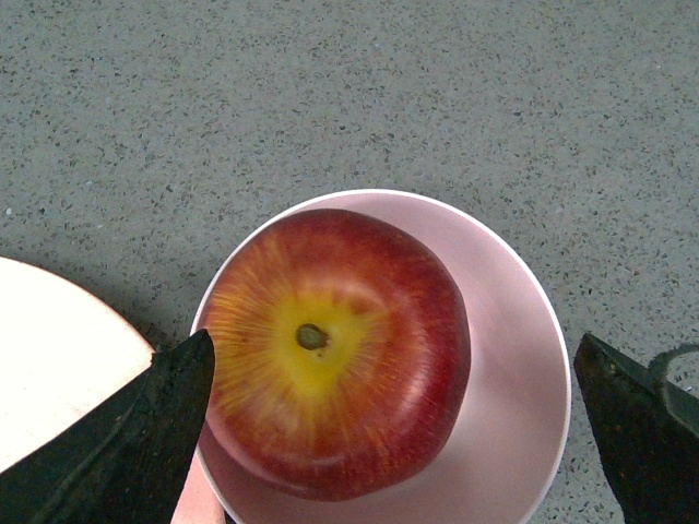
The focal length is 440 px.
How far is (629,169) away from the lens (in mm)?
222

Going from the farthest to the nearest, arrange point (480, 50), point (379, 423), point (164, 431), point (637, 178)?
point (480, 50) > point (637, 178) > point (379, 423) > point (164, 431)

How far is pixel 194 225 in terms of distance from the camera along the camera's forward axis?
193mm

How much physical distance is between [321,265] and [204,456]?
0.062 meters

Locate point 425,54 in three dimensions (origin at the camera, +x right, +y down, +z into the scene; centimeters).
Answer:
(4.2, -11.9, 23.9)

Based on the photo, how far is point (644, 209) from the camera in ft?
0.706

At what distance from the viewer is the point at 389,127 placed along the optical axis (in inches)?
8.65

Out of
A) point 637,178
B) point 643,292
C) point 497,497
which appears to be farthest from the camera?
point 637,178

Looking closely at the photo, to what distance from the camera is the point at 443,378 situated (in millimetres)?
105

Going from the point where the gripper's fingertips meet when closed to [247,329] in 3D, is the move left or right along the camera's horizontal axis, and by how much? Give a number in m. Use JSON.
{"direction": "left", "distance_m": 0.036}

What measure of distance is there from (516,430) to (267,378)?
89 mm

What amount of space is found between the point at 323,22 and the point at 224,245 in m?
0.143

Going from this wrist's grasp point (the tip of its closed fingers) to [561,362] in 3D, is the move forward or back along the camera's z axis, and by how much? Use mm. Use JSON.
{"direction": "forward", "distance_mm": 32}

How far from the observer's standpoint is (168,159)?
0.204 m

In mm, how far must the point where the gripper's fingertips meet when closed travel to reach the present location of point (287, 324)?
27

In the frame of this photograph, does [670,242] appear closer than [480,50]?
Yes

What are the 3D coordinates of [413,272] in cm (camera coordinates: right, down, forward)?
(1.6, 0.1, 11.0)

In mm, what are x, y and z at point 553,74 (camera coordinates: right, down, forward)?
(114, -108, 240)

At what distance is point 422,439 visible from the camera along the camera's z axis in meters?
0.104

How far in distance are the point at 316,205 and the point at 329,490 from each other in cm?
8.7

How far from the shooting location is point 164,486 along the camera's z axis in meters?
0.079

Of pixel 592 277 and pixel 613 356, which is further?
pixel 592 277

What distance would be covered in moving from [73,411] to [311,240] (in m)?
0.118

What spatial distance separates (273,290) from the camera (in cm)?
11.1

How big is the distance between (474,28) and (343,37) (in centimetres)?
7.6

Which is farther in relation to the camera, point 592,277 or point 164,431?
point 592,277

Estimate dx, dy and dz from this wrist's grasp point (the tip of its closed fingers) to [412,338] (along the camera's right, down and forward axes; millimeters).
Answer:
(5, -2, 3)
